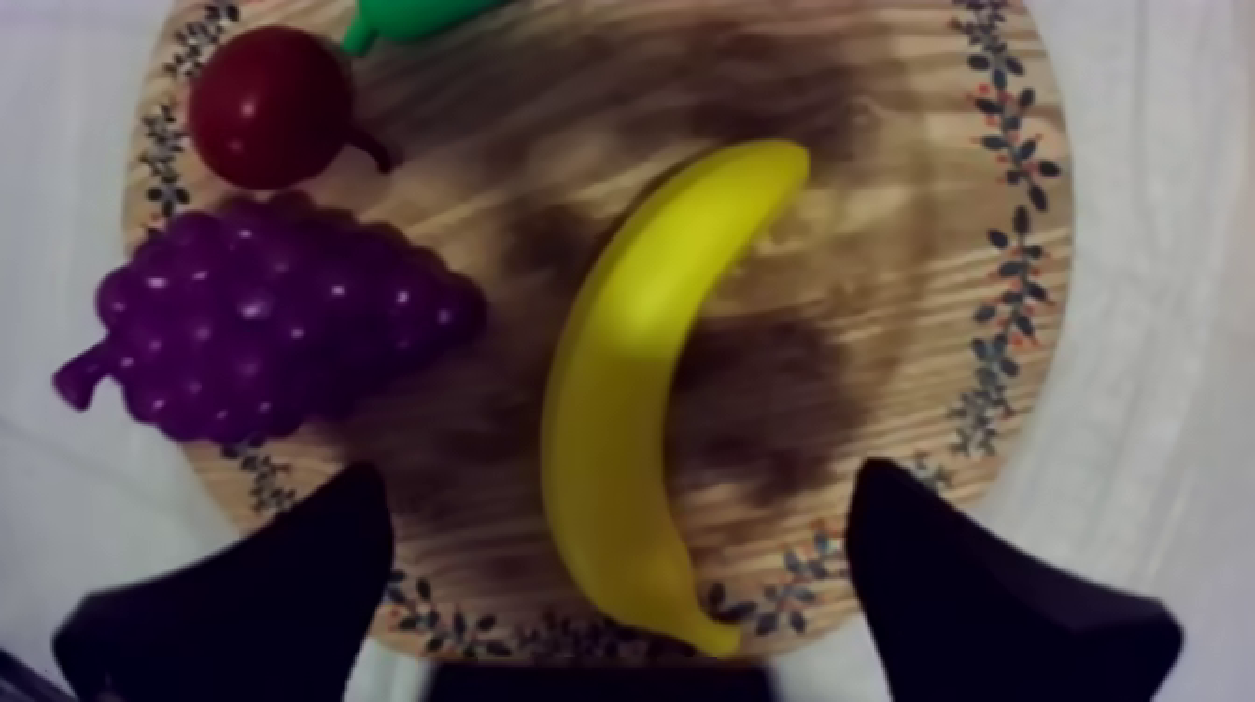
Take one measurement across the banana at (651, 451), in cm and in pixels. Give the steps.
Physical size: about 12.4 cm
Edges: (627, 623), (694, 164)
Size in pixels = sqrt((694 - 627)^2 + (623 - 164)^2) = 464 px
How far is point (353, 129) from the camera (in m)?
0.184
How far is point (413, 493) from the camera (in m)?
0.215
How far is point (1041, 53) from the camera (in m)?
0.186
